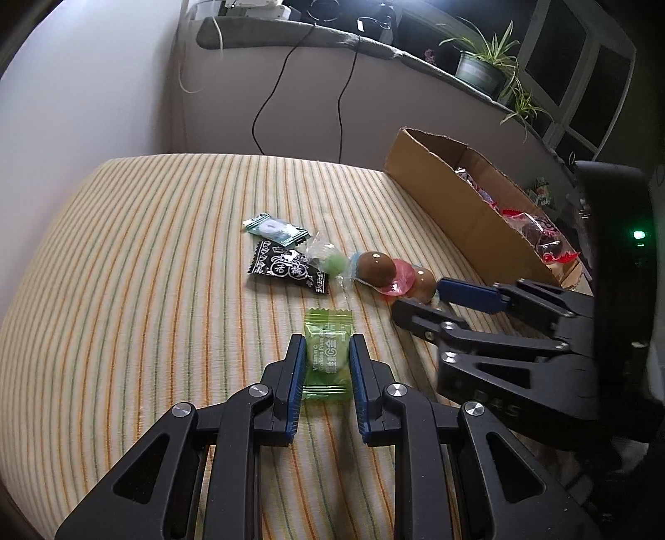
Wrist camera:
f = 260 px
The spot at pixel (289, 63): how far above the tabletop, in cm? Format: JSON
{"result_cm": 9.0}
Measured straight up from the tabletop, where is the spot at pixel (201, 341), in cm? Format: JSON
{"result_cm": 0.0}
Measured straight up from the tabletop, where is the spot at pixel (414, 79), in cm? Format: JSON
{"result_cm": 13.5}
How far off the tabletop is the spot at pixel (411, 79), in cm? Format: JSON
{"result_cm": 13.2}
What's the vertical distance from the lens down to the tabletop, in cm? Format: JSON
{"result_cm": 12.4}
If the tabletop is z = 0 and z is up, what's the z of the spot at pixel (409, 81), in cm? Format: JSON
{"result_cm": 12.3}
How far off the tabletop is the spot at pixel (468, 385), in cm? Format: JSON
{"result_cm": 5.2}
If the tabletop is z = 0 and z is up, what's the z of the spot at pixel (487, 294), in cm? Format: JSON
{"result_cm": 3.3}
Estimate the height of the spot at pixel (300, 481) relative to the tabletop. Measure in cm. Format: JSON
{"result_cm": 0.0}
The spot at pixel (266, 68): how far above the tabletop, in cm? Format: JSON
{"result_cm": 7.2}
